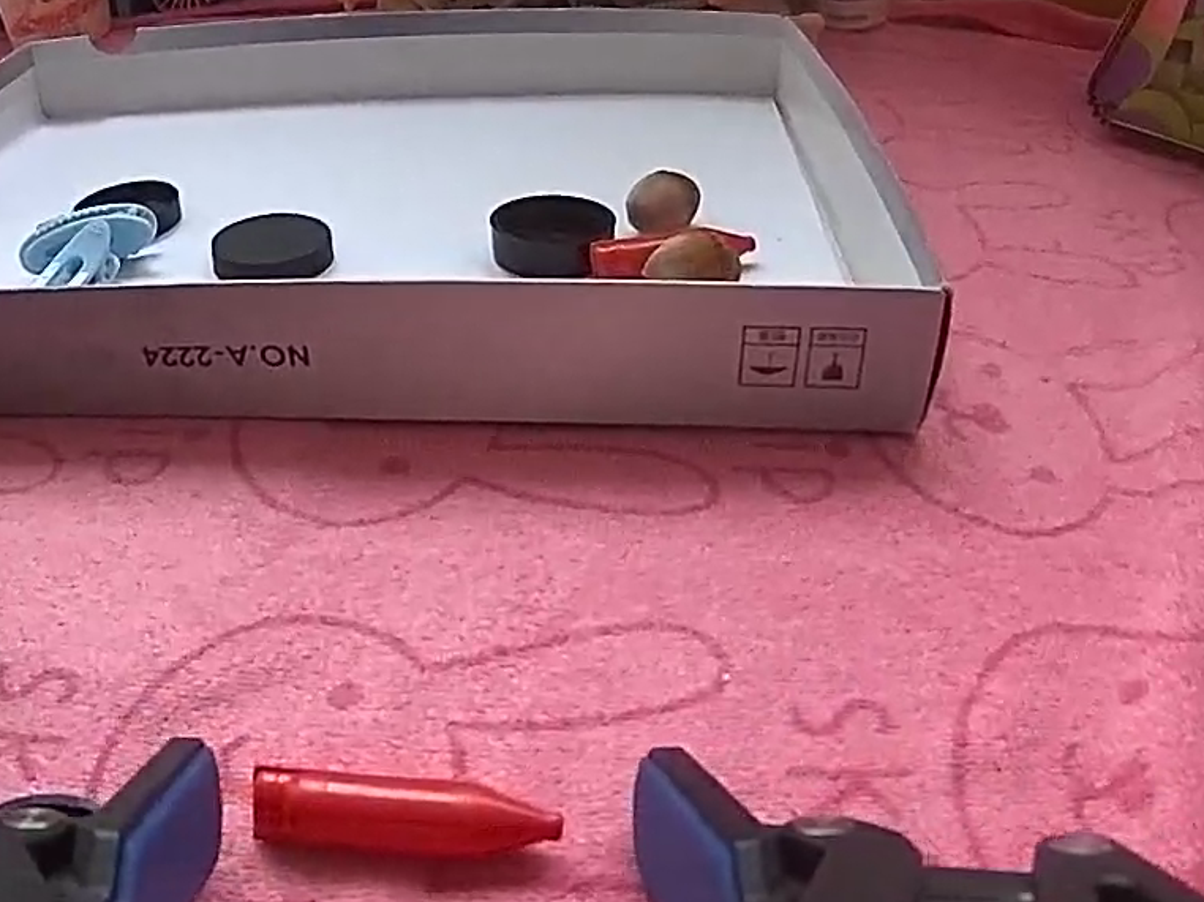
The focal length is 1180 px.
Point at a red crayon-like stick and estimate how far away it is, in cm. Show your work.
Pixel: (406, 806)
Edges: (251, 804), (563, 830)
Span in pixels = sqrt((563 - 251)**2 + (830 - 804)**2) = 313 px
Actual span ~ 4.6 cm
Depth = focal length * actual span / span in pixels = 1180 * 4.6 / 313 = 17.3 cm
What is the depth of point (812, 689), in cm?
19.0
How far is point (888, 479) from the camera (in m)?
0.232
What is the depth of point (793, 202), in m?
0.337
